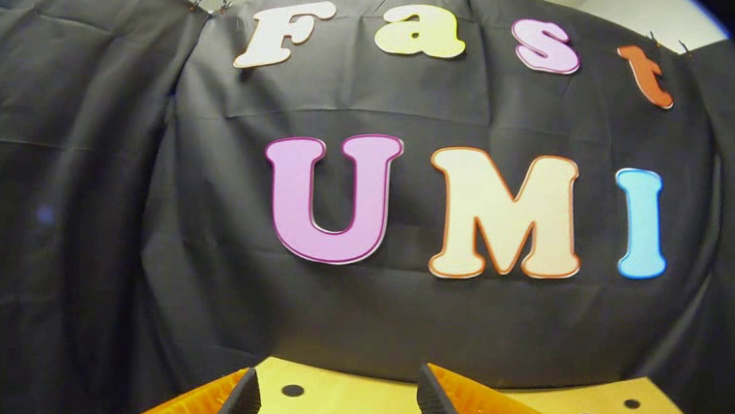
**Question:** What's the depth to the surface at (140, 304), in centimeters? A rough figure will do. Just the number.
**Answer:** 74

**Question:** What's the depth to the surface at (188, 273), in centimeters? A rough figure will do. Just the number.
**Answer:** 74

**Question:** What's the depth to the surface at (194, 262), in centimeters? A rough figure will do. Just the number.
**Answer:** 74

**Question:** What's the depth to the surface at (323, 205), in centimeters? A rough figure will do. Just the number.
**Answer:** 63

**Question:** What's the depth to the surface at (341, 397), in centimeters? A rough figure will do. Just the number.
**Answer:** 50

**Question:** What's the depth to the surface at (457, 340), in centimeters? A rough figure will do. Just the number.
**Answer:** 57

